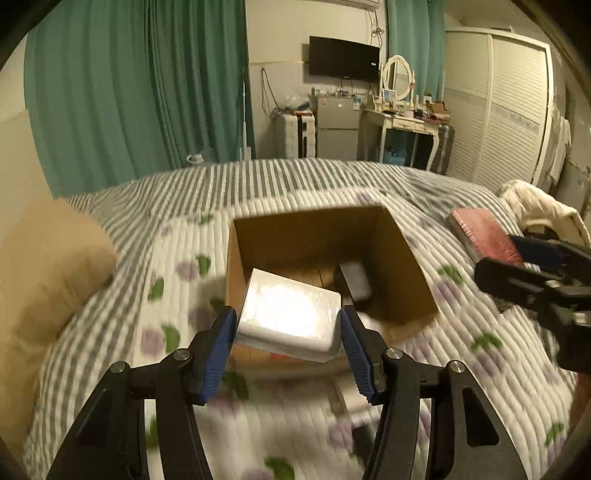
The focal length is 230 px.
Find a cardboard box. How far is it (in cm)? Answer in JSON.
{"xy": [298, 245], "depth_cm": 34.7}
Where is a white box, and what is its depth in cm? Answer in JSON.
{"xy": [288, 317], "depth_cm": 10.3}
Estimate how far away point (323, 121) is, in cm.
168.5
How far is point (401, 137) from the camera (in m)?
2.040
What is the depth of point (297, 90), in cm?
176.2
